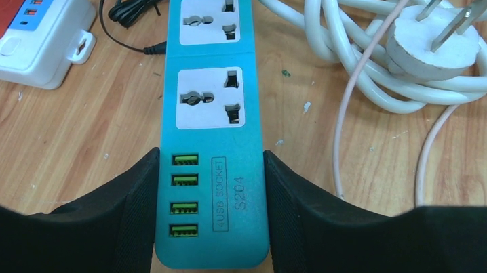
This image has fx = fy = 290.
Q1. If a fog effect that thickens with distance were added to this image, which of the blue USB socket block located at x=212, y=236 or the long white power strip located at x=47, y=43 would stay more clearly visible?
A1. the blue USB socket block

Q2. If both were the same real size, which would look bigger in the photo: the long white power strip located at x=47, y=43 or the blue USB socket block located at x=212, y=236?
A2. the blue USB socket block

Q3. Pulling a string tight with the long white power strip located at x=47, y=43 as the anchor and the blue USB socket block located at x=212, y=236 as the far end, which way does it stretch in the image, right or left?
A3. right

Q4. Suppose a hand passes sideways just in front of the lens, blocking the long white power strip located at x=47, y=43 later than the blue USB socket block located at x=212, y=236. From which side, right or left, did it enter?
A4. right

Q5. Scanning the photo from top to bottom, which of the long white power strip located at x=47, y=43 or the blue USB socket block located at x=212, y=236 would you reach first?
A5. the long white power strip

